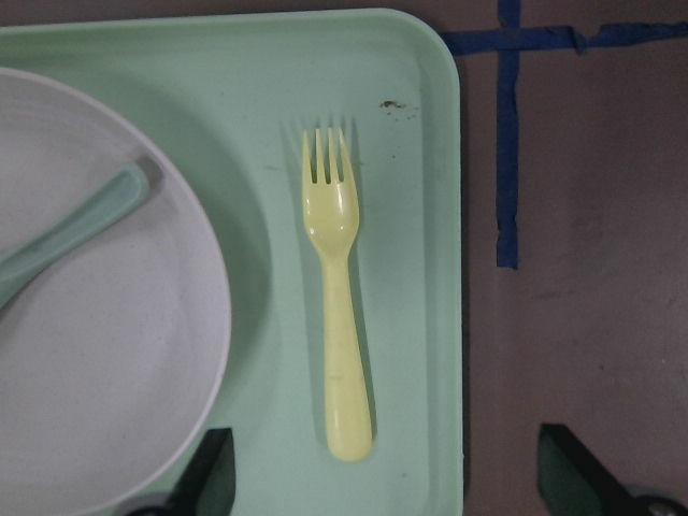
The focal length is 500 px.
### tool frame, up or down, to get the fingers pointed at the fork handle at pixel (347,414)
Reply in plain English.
For pointing at the fork handle at pixel (347,414), the required vertical shift in the end effector's frame is down.

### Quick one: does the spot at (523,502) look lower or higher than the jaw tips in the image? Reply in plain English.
In the image, the spot at (523,502) appears lower than the jaw tips.

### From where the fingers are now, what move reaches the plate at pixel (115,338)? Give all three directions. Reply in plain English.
Should be 12.1cm to the left, 1.4cm up and 7.7cm forward.

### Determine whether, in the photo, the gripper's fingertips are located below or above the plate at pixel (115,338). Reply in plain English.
In the photo, the gripper's fingertips are below the plate at pixel (115,338).

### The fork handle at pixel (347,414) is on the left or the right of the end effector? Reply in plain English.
The answer is left.

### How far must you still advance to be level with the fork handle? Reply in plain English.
8.0cm in the pointing direction.

